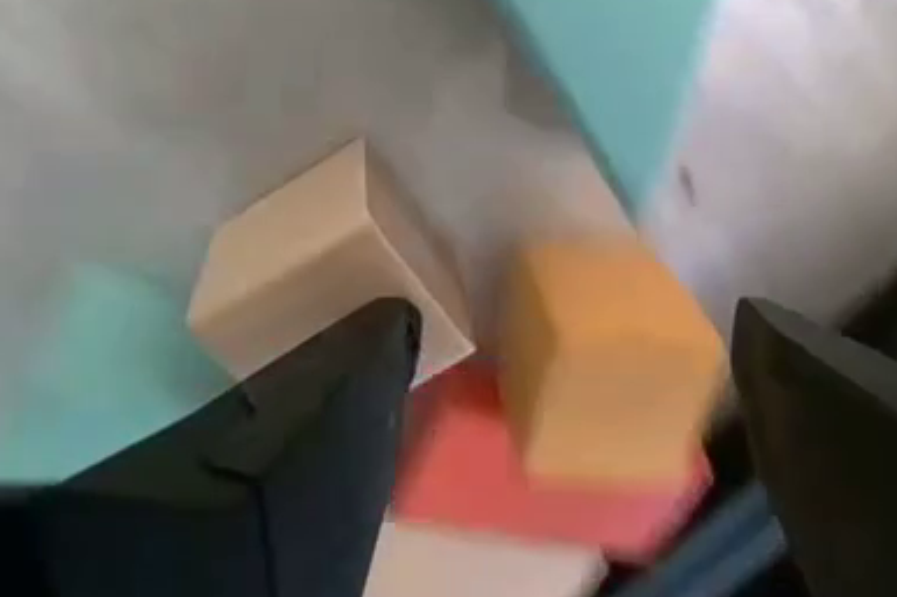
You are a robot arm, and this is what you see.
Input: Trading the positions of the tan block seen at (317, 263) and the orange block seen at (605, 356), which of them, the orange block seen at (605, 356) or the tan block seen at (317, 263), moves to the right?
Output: the tan block
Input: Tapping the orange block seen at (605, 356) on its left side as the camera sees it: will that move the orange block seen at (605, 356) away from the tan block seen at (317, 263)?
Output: yes
